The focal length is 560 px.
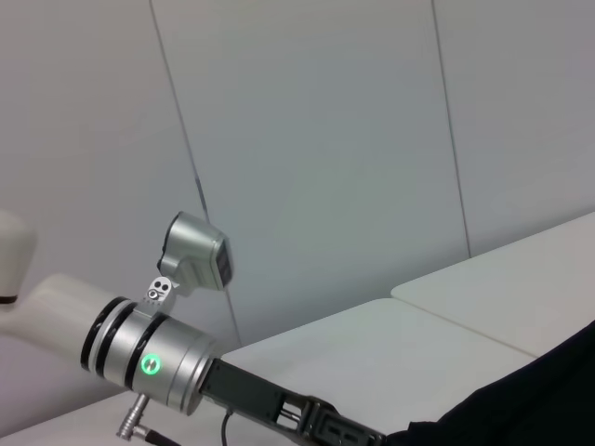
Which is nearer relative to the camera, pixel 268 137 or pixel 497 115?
pixel 268 137

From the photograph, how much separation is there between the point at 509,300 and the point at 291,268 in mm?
297

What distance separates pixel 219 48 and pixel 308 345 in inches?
15.59

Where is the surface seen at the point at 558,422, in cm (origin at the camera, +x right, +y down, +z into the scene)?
(20.3, 15.7, 45.2)

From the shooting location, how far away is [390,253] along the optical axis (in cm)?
87.3

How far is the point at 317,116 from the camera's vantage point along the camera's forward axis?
31.15 inches

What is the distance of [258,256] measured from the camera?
0.796m

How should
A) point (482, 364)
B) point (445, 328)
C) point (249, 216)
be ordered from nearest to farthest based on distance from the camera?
point (482, 364), point (445, 328), point (249, 216)

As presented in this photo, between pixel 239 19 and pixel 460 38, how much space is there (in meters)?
0.339

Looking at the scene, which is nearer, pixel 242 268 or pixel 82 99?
pixel 82 99

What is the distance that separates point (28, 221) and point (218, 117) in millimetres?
264

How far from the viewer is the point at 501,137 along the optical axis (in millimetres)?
905

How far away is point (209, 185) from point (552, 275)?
471mm

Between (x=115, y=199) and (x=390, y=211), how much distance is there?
398mm

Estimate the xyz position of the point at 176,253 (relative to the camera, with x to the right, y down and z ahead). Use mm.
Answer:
(-106, 24, 469)

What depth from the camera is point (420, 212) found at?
34.62 inches

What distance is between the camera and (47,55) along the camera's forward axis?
660 mm

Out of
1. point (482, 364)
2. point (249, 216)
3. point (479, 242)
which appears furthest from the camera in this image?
point (479, 242)

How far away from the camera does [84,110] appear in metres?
0.683

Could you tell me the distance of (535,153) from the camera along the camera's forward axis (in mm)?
932

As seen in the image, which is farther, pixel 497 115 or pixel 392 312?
pixel 497 115

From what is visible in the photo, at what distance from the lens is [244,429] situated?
55.5 centimetres

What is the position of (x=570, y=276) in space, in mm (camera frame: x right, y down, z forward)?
(345, 67, 735)
